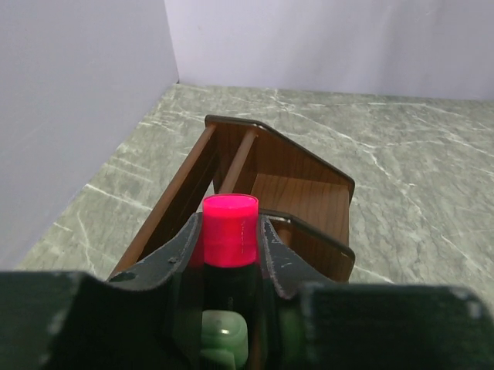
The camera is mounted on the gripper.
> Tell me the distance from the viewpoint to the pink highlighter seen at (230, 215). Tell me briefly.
About 134 mm.
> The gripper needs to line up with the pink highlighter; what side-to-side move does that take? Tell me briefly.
From here, 1 mm to the left.
